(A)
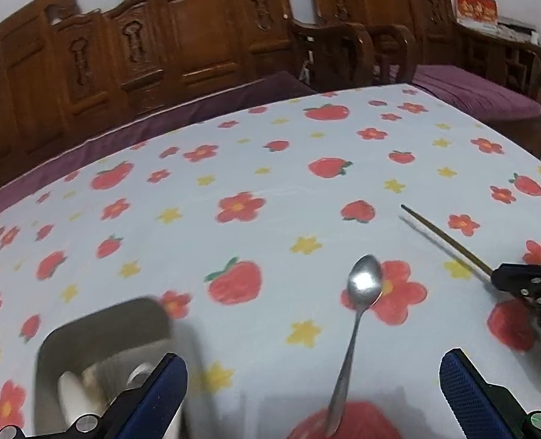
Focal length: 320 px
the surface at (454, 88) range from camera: 89 centimeters
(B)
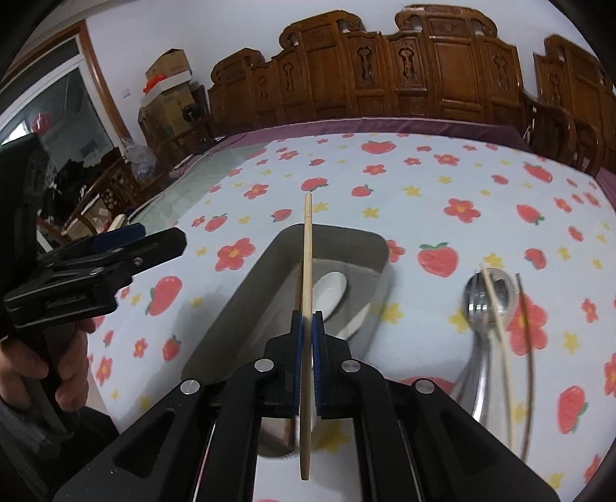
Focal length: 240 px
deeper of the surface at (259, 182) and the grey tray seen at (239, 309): the surface at (259, 182)
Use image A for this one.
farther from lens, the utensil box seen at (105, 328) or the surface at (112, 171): the surface at (112, 171)
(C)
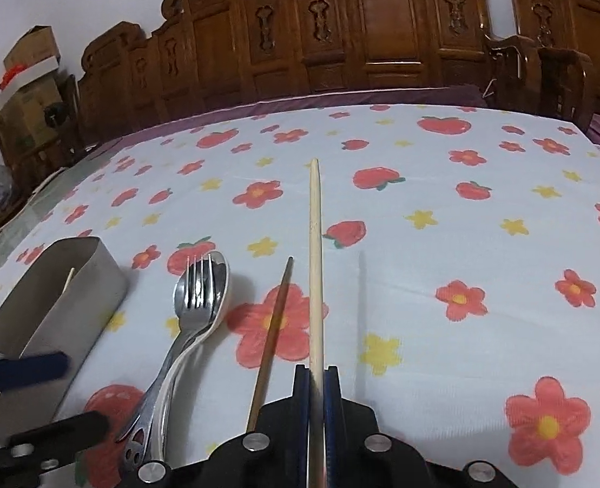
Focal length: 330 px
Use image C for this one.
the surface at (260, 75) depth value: 122 centimeters
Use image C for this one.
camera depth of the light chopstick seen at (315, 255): 15 centimeters
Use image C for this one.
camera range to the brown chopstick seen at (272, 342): 20 centimeters
